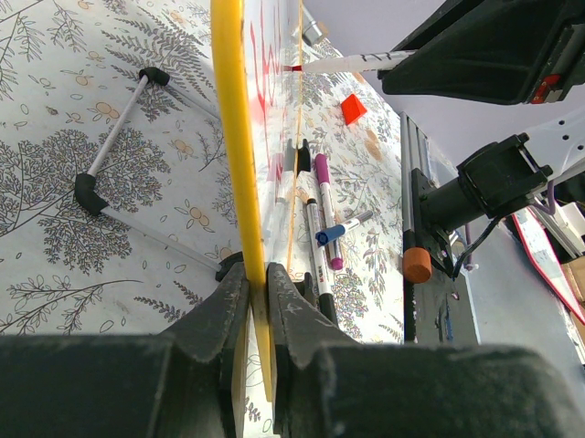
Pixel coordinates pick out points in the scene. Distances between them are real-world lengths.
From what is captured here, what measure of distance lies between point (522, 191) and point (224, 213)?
1.222ft

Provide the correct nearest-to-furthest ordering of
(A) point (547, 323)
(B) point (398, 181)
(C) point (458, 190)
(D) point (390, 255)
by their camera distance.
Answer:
(D) point (390, 255), (C) point (458, 190), (B) point (398, 181), (A) point (547, 323)

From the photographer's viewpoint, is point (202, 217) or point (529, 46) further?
point (202, 217)

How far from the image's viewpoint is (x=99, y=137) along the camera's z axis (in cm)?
24.5

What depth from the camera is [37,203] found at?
0.639ft

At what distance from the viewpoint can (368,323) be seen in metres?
0.352

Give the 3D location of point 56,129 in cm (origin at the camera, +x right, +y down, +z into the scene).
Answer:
(-14.2, -5.4, 22.5)

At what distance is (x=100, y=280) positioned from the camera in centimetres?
19.8

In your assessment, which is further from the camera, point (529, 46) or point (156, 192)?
point (156, 192)

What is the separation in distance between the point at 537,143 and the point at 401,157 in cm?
21.3

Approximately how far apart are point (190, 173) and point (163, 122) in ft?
0.154

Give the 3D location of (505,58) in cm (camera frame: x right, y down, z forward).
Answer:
(11.8, -8.9, 22.7)

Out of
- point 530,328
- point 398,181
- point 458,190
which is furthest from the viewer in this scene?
point 530,328

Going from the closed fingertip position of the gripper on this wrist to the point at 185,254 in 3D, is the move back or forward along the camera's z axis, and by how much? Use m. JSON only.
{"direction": "forward", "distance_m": 0.098}

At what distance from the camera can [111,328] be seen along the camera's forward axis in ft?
0.624

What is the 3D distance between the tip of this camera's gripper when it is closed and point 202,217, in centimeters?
13.6

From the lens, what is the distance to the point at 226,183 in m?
0.311

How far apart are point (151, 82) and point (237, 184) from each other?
0.260m

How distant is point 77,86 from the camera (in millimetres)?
253

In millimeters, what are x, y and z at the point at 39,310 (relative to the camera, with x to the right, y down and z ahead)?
(-117, 42, 171)

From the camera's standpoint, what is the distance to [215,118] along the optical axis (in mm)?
346

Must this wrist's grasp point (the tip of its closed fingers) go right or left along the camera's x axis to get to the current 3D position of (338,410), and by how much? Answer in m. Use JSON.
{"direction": "right", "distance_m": 0.017}

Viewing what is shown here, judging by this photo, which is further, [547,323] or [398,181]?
[547,323]

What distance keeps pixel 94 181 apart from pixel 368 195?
1.123ft

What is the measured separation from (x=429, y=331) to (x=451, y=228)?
0.191 metres

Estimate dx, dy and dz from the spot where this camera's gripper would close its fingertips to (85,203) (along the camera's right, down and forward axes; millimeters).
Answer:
(-102, -29, 63)

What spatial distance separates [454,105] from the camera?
2.630 ft
